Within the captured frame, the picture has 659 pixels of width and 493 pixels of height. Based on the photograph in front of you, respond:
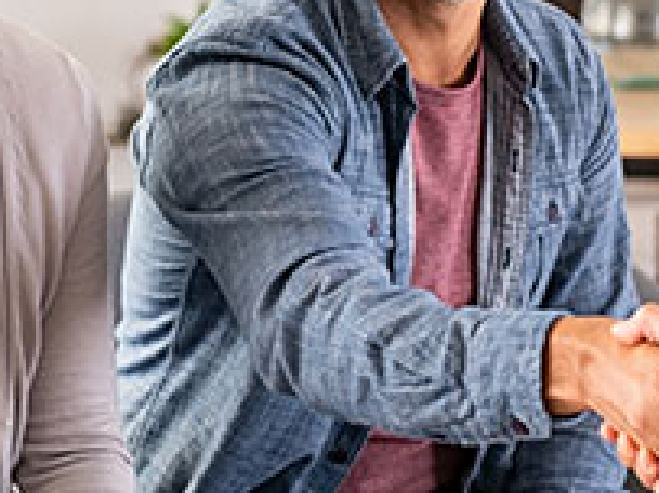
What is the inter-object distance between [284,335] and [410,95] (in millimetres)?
307

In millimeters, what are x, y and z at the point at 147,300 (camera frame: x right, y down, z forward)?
(-167, 49, 1878)

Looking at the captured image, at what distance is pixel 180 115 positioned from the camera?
173 cm

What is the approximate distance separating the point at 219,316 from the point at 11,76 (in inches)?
11.6

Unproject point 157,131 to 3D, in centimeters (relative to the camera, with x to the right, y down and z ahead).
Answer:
(-15, -10, 176)

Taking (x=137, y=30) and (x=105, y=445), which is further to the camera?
(x=137, y=30)

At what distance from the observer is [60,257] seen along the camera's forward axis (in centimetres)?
168

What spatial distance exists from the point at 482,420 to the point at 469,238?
385 mm

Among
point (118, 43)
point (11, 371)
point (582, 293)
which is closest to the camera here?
point (11, 371)

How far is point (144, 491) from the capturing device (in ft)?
6.10

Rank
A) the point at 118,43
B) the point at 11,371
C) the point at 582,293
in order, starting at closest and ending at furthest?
the point at 11,371, the point at 582,293, the point at 118,43

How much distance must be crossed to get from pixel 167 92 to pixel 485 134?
1.04 ft

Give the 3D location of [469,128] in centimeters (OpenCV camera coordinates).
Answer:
(13, -11, 189)

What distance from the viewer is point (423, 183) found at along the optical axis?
1.85 metres

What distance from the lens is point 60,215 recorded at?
5.48 ft

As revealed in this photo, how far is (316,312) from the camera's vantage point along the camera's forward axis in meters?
1.58

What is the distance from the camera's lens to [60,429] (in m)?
1.67

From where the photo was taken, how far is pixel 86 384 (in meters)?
1.68

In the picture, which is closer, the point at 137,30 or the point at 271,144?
the point at 271,144

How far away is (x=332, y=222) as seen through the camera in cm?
163

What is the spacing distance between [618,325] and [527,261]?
0.36 meters

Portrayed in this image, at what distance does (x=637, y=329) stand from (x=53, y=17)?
5.79 m

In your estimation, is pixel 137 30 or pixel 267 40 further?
pixel 137 30
